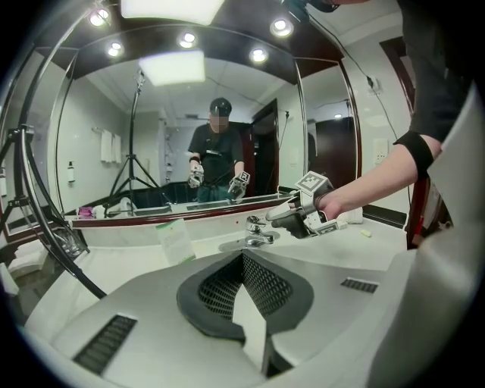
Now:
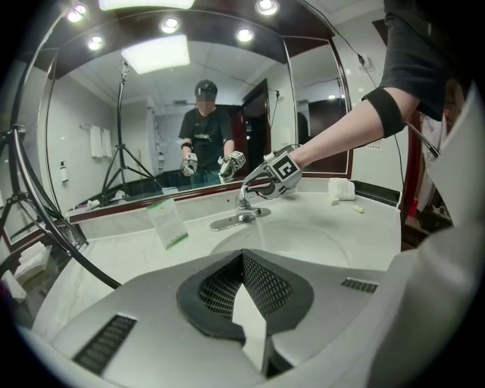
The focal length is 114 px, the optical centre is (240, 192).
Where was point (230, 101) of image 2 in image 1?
[240, 118]
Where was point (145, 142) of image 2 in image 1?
[155, 152]
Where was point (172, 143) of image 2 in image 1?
[181, 155]
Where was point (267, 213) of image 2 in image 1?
[276, 237]
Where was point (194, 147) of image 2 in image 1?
[202, 161]
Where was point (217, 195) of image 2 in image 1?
[226, 216]
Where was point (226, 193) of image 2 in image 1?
[235, 215]
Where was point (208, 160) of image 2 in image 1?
[216, 175]
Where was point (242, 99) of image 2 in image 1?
[251, 117]
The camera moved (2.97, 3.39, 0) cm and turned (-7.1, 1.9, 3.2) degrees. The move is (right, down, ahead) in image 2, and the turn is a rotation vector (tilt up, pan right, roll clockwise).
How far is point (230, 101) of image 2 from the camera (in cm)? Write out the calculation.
Match in image 1: (240, 118)
Lens distortion: too large to triangulate
Depth ≈ 159.0 cm
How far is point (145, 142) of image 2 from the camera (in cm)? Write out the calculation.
Match in image 1: (155, 152)
Lens distortion: too large to triangulate
Depth ≈ 129.4 cm
